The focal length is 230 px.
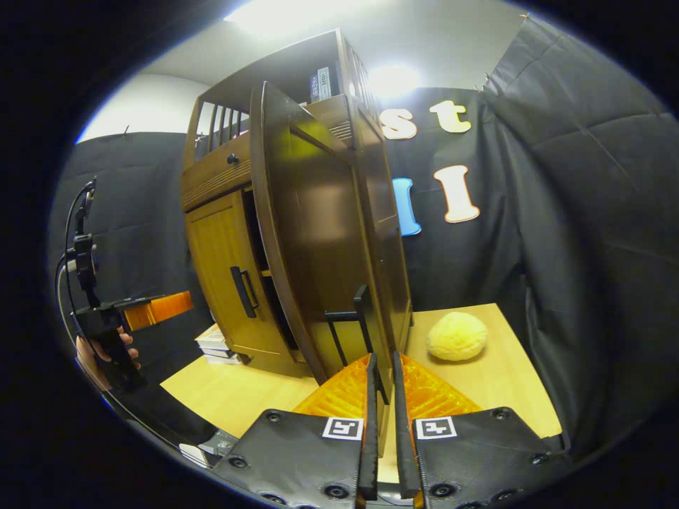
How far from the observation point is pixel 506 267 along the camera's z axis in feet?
3.132

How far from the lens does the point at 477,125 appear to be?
0.856 m

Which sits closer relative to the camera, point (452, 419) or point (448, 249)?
point (452, 419)

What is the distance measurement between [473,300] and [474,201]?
58.8cm

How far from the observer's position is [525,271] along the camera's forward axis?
0.866m

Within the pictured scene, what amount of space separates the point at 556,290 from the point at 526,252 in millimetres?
289

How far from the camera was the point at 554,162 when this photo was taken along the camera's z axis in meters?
0.496

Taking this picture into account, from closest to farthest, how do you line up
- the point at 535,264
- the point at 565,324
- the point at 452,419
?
1. the point at 452,419
2. the point at 565,324
3. the point at 535,264

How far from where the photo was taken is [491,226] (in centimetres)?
94.1

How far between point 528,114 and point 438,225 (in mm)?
782

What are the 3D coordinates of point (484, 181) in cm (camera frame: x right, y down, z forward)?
(71.7, -43.8, 91.7)

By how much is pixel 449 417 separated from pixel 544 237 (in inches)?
42.82

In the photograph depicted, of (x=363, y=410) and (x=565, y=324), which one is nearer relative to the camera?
(x=363, y=410)

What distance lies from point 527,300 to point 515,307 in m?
0.130

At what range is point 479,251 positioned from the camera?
971 millimetres

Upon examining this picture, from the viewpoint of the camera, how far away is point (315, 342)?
0.501ft

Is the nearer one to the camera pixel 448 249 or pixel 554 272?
pixel 554 272

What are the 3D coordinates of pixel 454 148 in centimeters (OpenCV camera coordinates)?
(55.6, -63.3, 92.6)

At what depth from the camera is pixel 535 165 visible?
2.099ft

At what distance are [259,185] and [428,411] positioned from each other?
0.154 metres

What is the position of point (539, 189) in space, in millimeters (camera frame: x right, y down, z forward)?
(858, -345, 664)

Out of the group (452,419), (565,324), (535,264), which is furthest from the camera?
(535,264)

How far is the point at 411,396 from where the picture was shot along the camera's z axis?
0.256 ft
